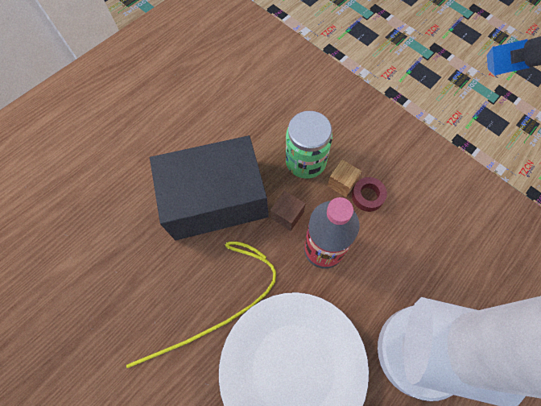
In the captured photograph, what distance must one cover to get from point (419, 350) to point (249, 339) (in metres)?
0.24

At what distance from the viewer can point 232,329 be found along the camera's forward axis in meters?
0.54

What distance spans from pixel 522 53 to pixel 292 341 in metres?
0.45

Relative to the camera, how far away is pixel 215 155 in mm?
574

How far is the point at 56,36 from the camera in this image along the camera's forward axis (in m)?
1.44

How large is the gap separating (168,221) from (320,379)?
307 mm

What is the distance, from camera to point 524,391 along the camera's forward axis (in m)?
0.27

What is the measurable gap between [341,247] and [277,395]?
228 mm

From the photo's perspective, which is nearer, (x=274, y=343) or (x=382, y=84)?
(x=274, y=343)

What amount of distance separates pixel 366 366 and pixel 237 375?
178 millimetres

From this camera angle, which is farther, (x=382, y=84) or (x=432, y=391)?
(x=382, y=84)

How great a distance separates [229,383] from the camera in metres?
0.52

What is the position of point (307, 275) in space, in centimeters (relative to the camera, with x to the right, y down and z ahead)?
(5.9, 11.4, 58.5)

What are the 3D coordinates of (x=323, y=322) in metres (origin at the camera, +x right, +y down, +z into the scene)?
(0.078, 0.175, 0.548)

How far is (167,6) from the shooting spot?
803mm

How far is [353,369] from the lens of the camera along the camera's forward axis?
519mm

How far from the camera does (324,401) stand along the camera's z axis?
0.52 metres

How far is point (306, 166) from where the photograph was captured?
0.60m

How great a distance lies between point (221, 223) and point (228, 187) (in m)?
0.07

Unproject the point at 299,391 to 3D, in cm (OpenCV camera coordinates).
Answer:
(4.1, 26.1, 52.1)
